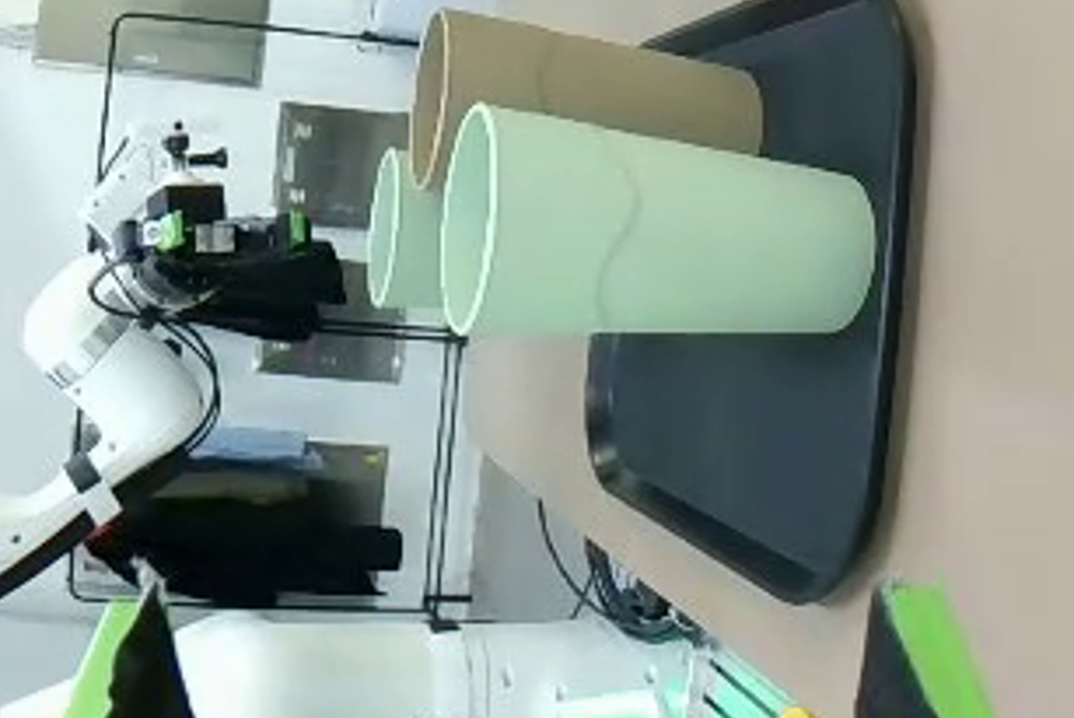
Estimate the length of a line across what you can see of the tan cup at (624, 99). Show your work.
Physical size ≈ 16.6 cm
Edges: (414, 99), (757, 99)
Size in pixels = 757 - 414 = 343 px
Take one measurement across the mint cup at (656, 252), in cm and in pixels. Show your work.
Physical size ≈ 7.1 cm
Edges: (648, 331), (669, 143)
Size in pixels = √((669 - 648)² + (331 - 143)²) = 189 px
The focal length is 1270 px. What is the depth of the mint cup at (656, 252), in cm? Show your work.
Distance from the camera = focal length × physical size / size in pixels = 1270 × 7.1 / 189 = 47.7 cm
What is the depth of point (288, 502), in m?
4.072
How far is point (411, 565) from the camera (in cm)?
431.3
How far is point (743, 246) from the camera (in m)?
0.466
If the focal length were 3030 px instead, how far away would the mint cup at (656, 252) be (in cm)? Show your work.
Distance from the camera = focal length × physical size / size in pixels = 3030 × 7.1 / 189 = 113.8 cm
